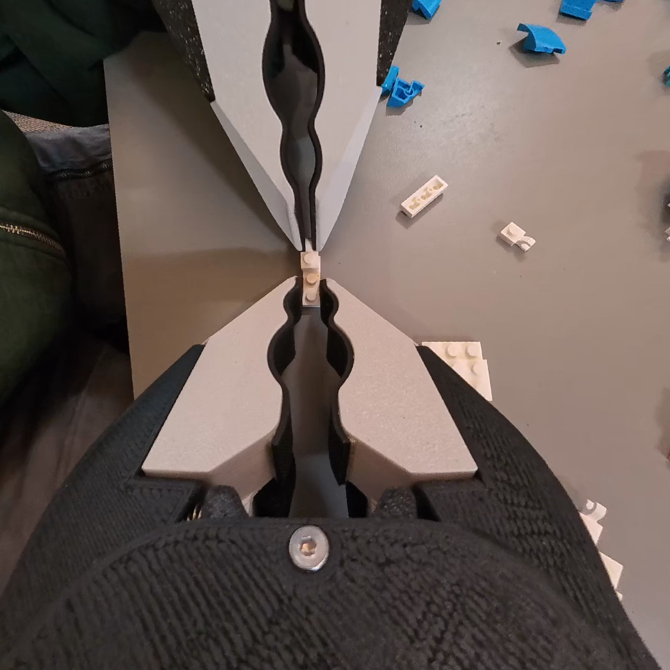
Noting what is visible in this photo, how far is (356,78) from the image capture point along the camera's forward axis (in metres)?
0.11

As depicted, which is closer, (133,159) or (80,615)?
(80,615)

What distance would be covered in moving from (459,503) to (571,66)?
23.9 cm

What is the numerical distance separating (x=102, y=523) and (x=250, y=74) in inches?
5.28

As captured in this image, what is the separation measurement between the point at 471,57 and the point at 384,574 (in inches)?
9.59

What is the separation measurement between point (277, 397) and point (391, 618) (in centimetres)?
4.5

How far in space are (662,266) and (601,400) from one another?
6.9 centimetres

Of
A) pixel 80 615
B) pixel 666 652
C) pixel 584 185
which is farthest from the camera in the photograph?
pixel 584 185

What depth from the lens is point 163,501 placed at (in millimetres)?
60

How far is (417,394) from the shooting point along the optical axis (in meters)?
0.08

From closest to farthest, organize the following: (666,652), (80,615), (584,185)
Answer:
(80,615) < (666,652) < (584,185)

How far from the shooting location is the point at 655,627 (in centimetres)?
12.9

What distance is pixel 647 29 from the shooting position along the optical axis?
0.624 ft

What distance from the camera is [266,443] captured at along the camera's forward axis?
71 mm

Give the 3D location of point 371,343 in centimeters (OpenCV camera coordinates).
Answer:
(1.0, 0.2, 9.8)

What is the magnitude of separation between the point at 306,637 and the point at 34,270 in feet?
0.86

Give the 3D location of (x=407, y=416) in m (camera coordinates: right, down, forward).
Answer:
(0.016, 0.018, 0.078)

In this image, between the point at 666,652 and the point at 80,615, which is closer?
the point at 80,615

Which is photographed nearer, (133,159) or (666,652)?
(666,652)

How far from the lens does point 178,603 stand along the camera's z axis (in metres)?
0.05

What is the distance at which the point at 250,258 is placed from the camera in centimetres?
15.8

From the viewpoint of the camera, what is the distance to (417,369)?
0.297ft

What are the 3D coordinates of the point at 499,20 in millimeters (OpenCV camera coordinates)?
(95, -183, 192)
